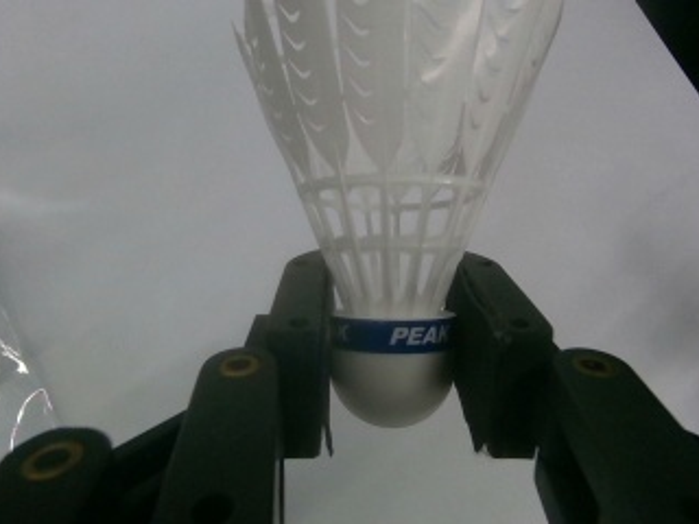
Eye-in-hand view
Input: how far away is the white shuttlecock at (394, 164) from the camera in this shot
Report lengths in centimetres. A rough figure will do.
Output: 8 centimetres
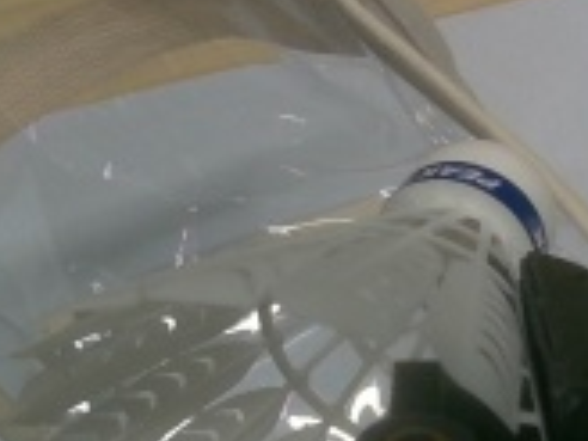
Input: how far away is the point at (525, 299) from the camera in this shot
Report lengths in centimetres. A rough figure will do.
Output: 11 centimetres
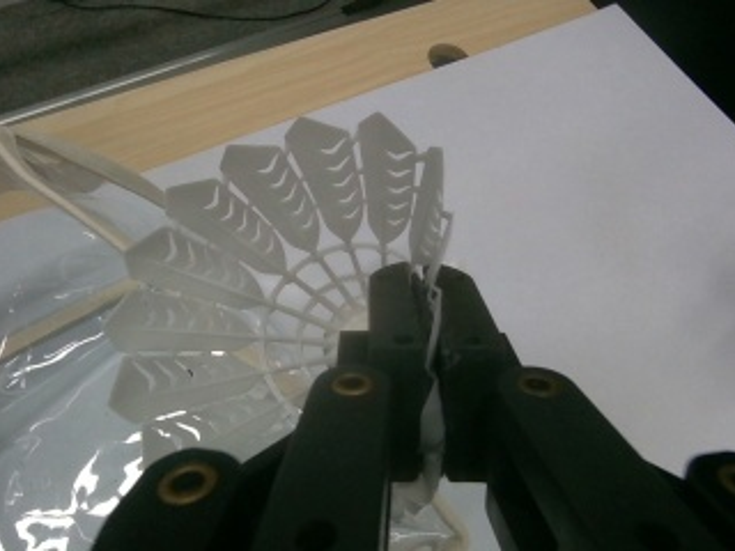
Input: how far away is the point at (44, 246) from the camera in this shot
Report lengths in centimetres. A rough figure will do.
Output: 36 centimetres
